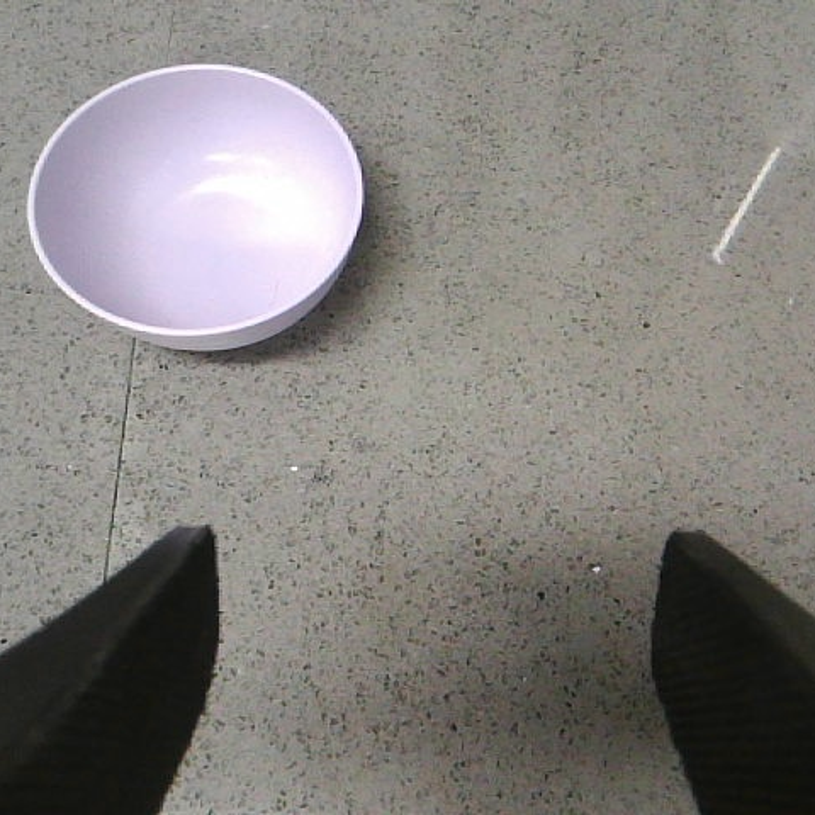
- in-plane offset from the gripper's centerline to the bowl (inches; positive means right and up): -4.5, 0.1
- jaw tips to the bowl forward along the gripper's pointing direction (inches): 11.7
